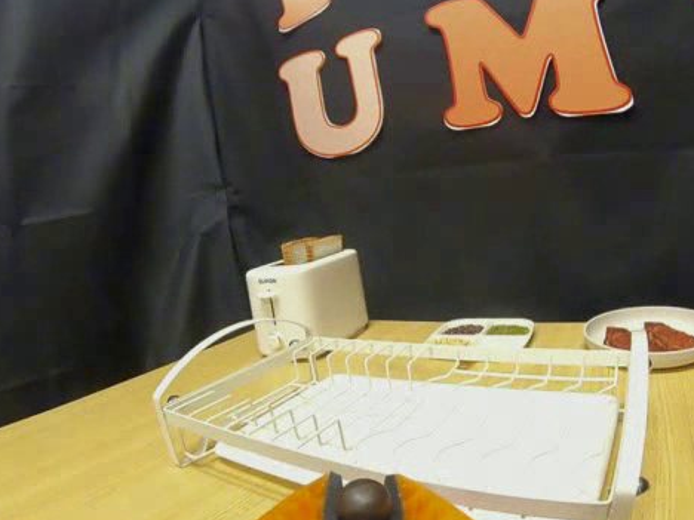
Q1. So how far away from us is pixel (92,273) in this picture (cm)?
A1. The camera is 96.1 cm from pixel (92,273).

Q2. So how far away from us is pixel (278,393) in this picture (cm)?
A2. The camera is 55.0 cm from pixel (278,393).

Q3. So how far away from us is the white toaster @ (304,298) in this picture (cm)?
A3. The camera is 68.0 cm from the white toaster @ (304,298).

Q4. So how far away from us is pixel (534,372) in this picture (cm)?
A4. The camera is 51.1 cm from pixel (534,372).

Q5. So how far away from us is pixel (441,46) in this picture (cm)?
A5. The camera is 81.9 cm from pixel (441,46).

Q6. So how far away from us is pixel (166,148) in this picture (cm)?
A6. The camera is 109.7 cm from pixel (166,148).

